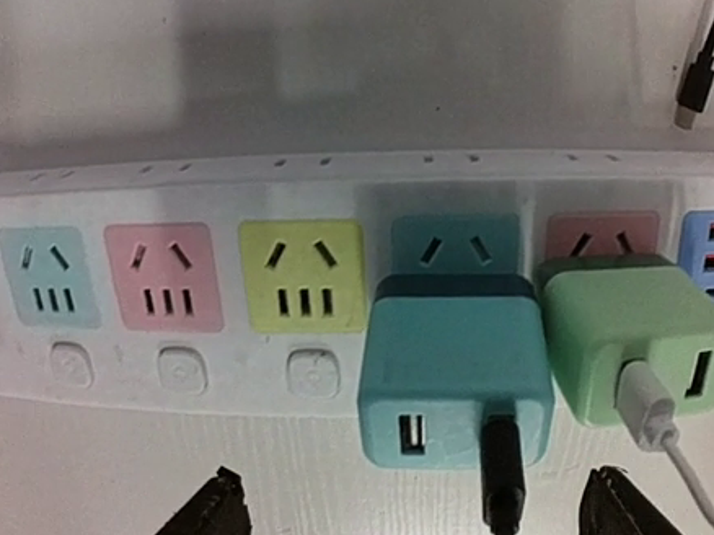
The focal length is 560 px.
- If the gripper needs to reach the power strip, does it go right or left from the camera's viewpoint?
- left
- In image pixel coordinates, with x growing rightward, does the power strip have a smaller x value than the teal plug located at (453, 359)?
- yes
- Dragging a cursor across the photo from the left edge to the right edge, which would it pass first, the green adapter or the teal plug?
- the teal plug
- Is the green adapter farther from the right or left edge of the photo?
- left
